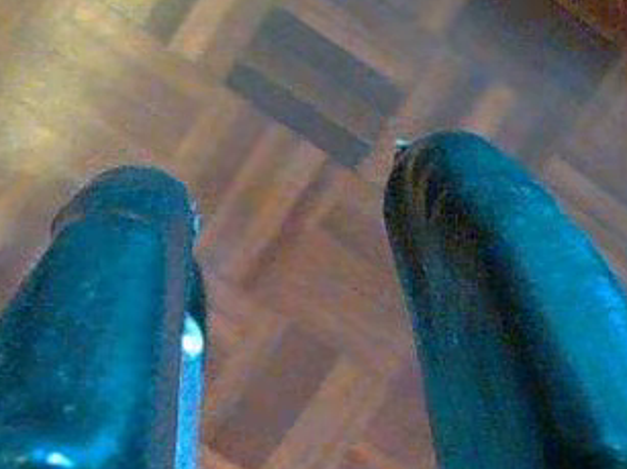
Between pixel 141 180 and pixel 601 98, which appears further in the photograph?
pixel 601 98

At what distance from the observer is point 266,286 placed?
2.245ft

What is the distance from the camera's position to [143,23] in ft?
2.16

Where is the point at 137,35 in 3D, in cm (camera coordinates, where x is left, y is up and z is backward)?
(14.2, 15.9, -65.9)

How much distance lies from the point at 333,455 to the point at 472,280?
2.139 ft

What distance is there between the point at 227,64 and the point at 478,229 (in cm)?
61.7

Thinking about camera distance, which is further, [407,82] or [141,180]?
[407,82]

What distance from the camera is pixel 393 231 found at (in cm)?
10.2

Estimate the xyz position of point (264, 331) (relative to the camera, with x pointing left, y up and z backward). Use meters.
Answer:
(0.043, -0.082, -0.686)

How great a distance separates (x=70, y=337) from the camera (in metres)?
0.06

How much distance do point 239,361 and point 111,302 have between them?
0.63 metres

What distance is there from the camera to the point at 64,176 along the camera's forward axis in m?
0.66

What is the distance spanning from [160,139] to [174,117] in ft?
0.07

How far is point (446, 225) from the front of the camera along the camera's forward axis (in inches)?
3.15

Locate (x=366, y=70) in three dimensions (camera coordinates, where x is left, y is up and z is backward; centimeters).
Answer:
(-4.2, 13.4, -68.2)

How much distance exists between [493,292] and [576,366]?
0.033 feet

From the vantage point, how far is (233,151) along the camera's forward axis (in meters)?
0.68

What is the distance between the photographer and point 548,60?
0.70 metres

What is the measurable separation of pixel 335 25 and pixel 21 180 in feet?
0.93

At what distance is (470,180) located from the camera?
8.0cm
